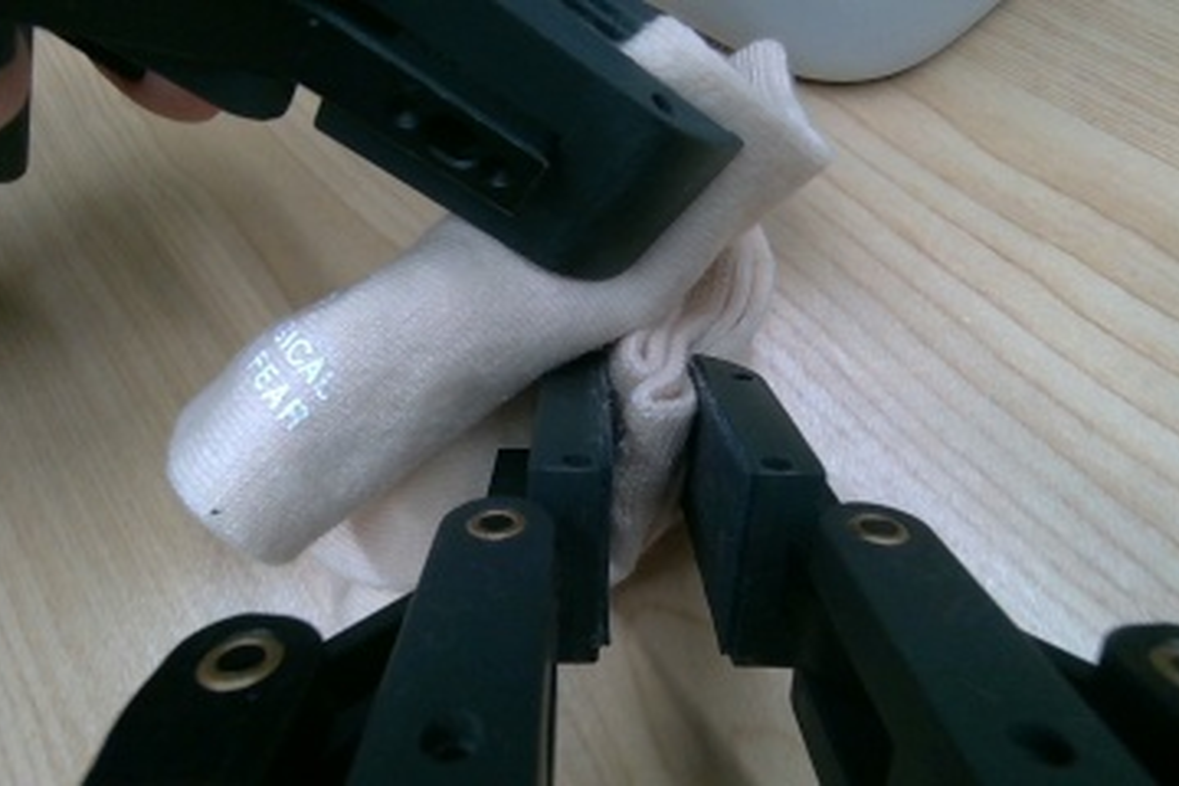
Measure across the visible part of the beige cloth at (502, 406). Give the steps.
True size ~ 9.1 cm
Opposite edges: (319, 554), (824, 148)
Size in pixels = sqrt((824 - 319)**2 + (554 - 148)**2) = 648 px
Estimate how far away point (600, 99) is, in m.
0.07
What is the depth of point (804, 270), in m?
0.13
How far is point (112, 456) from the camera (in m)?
0.13
